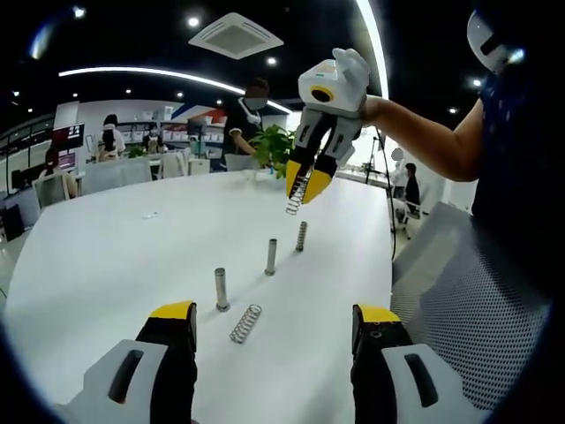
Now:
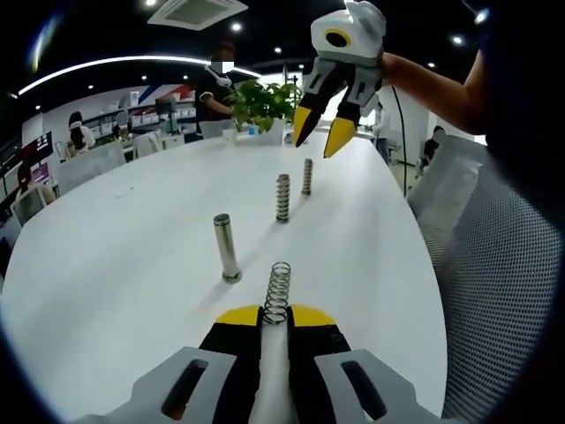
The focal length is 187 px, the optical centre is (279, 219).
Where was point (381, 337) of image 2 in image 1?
[314, 371]
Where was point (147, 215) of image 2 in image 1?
[167, 244]
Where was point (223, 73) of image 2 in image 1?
[255, 110]
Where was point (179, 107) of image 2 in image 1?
[209, 130]
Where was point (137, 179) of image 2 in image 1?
[160, 203]
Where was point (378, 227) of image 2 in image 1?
[350, 288]
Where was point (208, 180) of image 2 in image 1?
[222, 222]
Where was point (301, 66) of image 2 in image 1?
hidden
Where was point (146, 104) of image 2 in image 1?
[178, 121]
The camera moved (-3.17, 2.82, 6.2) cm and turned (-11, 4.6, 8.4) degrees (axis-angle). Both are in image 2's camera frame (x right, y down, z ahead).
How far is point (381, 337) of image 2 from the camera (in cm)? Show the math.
Same point in image 1: (314, 371)
Lens distortion: too large to triangulate
Depth ≈ 9.8 cm
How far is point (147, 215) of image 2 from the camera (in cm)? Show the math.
Same point in image 1: (167, 244)
Lens distortion: too large to triangulate
Depth ≈ 24.0 cm
